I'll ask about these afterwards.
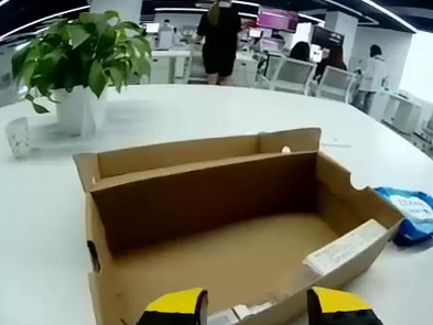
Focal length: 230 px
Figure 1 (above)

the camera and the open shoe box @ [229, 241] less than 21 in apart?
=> yes
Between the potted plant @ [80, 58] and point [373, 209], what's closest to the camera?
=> Point [373, 209], I think.
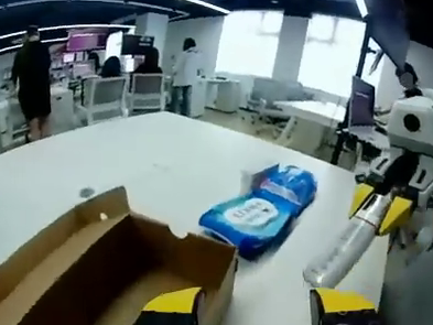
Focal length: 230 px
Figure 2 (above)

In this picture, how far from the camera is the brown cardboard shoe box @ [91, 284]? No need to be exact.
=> Close to 9 in.
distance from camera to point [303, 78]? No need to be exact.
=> The camera is 180 in from point [303, 78].
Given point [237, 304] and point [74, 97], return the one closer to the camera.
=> Point [237, 304] is the nearer one.
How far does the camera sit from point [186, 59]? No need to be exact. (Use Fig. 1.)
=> 118 in or so.
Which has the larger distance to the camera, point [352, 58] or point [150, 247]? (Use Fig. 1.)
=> Point [352, 58] sits farther back.
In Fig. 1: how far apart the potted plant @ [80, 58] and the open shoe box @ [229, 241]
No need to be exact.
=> Around 18 in, point to point.
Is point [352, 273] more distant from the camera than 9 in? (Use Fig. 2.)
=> yes
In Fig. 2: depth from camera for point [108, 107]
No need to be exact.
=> Roughly 91 in from the viewpoint.
